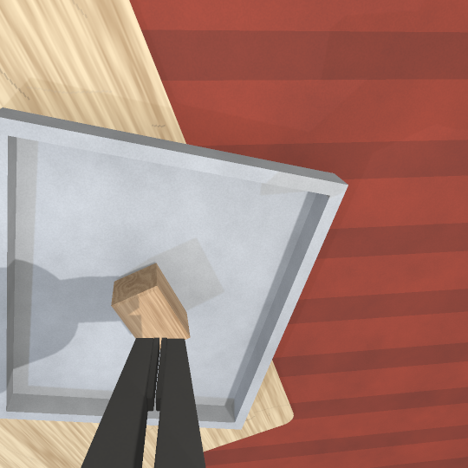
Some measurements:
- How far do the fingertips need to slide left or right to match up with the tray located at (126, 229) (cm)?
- 2.1 cm left
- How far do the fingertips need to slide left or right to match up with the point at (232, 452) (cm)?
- 4.4 cm right
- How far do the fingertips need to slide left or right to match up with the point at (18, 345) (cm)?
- 8.9 cm left
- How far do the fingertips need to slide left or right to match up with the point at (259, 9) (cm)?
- 4.0 cm right
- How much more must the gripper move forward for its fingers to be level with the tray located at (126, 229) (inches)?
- Roughly 2.3 in
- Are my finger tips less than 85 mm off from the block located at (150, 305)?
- Yes
